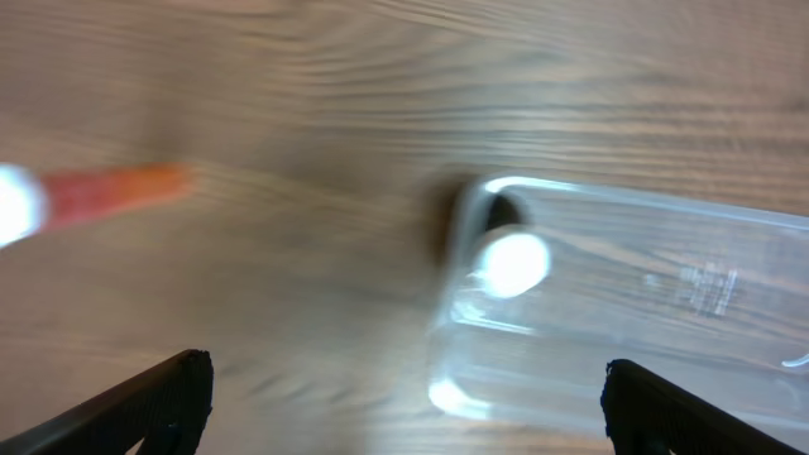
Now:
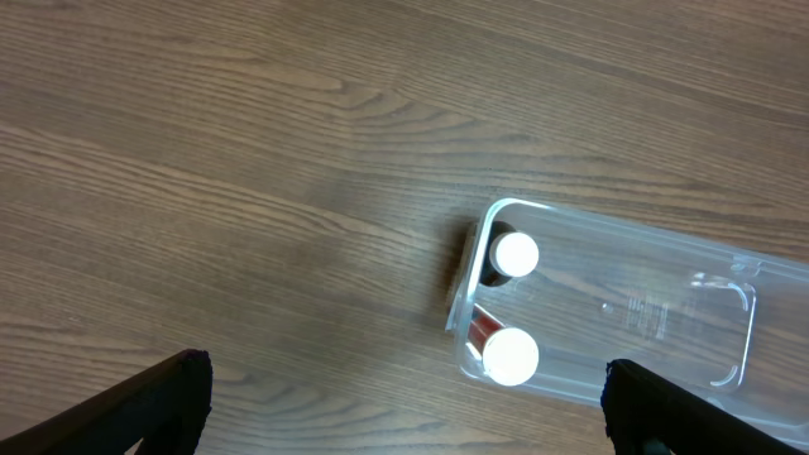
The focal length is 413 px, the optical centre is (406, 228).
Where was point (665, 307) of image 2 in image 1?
[732, 276]
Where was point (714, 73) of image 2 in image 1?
out of view
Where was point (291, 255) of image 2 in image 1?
[251, 238]
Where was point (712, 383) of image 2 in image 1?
[784, 363]
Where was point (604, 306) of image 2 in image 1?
[647, 277]
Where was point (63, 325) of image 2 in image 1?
[27, 325]
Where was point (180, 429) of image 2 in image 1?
on the gripper
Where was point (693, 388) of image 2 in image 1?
[757, 369]
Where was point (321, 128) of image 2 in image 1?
[264, 70]
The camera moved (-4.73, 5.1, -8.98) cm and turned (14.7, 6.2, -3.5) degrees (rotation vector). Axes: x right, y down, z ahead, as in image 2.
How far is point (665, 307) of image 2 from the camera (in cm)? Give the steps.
Same point in image 1: (732, 276)
Lens distortion: small
Corrected for the turn = (732, 276) rotated by (-14.7, -6.2, 3.5) degrees = (677, 400)
Disparity in y = 400 − 307 = 93 px
Pixels from centre = 400 − 228 = 172 px
Depth = (focal length × move down − pixels from centre × move ahead) ÷ disparity = (413 × 5.1 − 172 × (-8.98)) ÷ 93 = (2106.3 − (-1544.56)) ÷ 93 = 3650.86 ÷ 93 = 39.3 cm
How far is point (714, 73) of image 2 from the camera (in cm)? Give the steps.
Same point in image 1: out of view, so can't triangulate
Estimated depth ≈ 41.5 cm
